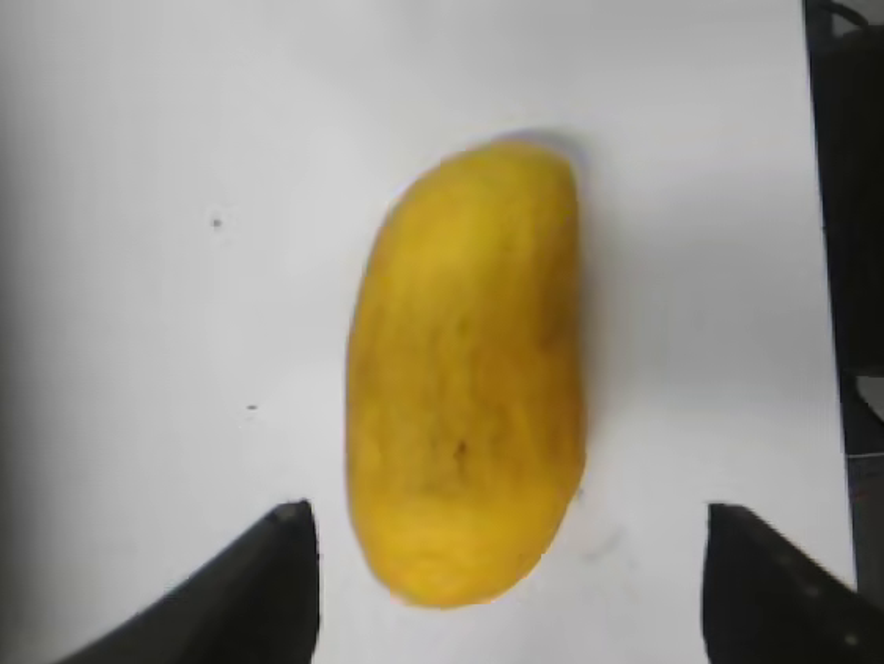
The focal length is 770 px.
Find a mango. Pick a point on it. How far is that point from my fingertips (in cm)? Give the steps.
Where the fingertips would meet: at (509, 563), depth ≈ 12.0 cm
Mango: at (464, 439), depth ≈ 19.1 cm
Ahead = object depth - fingertip depth = 19.1 - 12.0 = 7.1 cm
Right of the fingertips ≈ -1.0 cm
Down from the fingertips ≈ -1.1 cm
Total distance = √(ahead² + right² + down²) = √(7.1² + (-1.0)² + (-1.1)²) = 7.3 cm
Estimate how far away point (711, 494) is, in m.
0.237
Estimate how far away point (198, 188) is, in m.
0.240
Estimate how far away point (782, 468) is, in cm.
23.3
